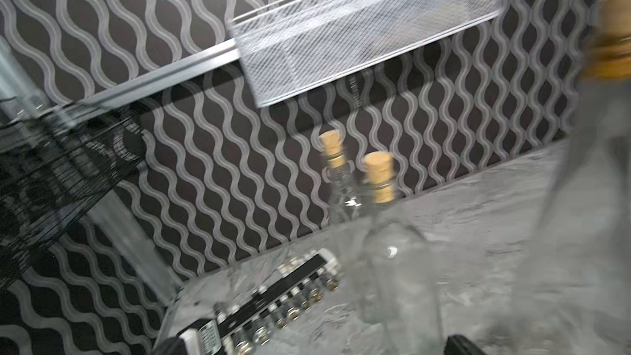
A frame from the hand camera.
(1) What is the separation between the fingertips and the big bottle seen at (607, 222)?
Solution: 20.2 centimeters
